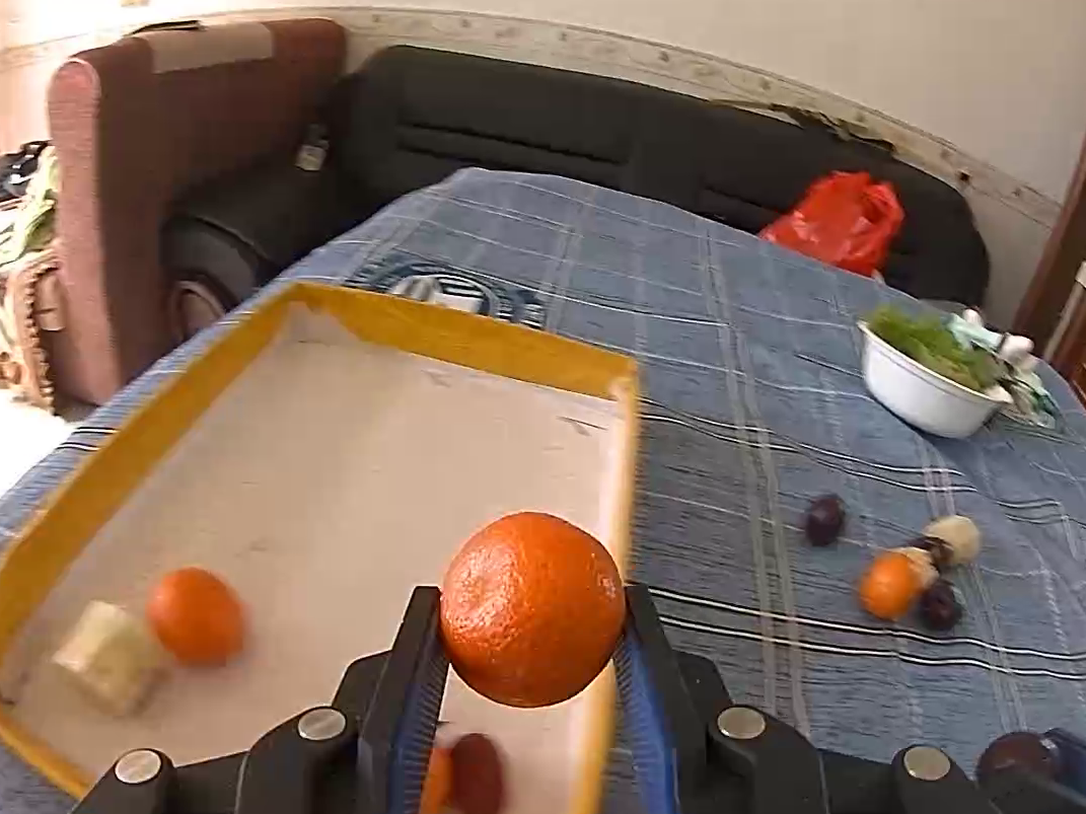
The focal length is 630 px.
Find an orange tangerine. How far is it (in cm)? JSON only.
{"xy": [532, 608], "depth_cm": 10.2}
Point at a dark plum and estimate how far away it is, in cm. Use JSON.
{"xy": [477, 775], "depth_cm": 18.3}
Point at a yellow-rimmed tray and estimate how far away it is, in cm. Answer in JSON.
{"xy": [454, 327], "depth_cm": 38.5}
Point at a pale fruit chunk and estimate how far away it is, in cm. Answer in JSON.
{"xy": [112, 657], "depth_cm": 17.1}
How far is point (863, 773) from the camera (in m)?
0.069
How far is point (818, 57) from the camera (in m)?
1.389
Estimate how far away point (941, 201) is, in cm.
133.7
